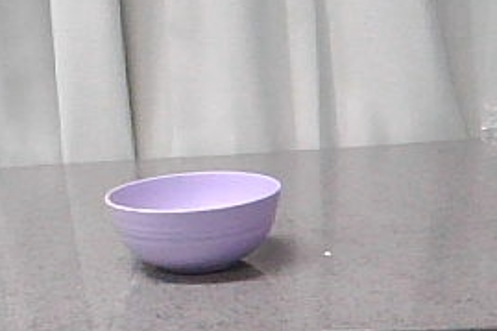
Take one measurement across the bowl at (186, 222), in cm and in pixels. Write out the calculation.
Real size ≈ 11.3 cm
Endpoints: (117, 228), (274, 216)
Apparent size = sqrt((274 - 117)^2 + (228 - 216)^2) = 157 px
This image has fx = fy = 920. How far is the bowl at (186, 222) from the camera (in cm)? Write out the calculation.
Distance = focal length * real size / apparent size = 920 * 11.3 / 157 = 66.2 cm
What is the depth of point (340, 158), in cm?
106.9
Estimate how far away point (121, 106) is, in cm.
114.3
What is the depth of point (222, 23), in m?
1.12
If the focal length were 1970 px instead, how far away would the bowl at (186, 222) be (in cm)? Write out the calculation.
Distance = focal length * real size / apparent size = 1970 * 11.3 / 157 = 141.8 cm
